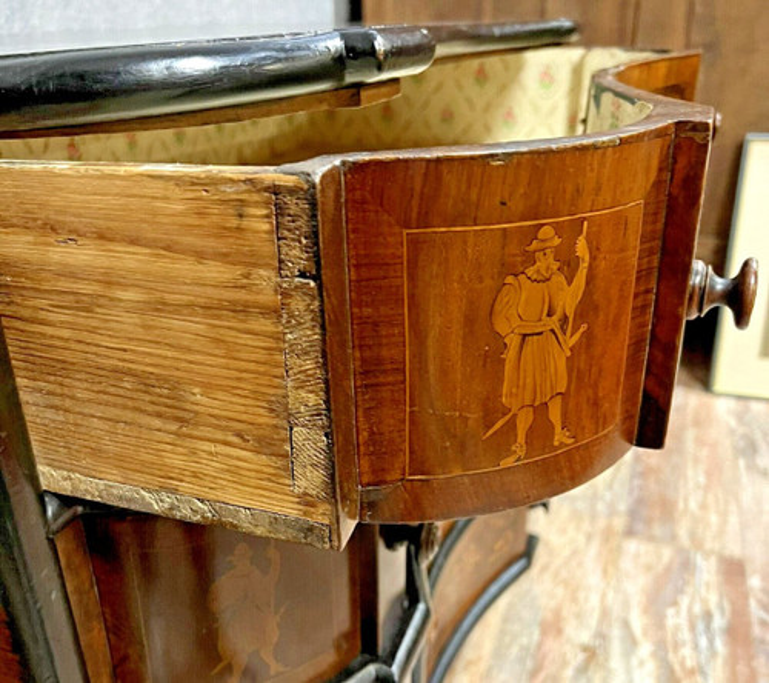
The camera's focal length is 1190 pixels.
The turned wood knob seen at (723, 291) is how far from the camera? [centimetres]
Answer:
55.8 cm
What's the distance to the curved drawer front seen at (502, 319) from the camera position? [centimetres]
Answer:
49.0 cm
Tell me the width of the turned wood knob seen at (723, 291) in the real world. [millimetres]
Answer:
32 mm
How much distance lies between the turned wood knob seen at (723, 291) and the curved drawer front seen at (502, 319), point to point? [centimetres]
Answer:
13.0 cm
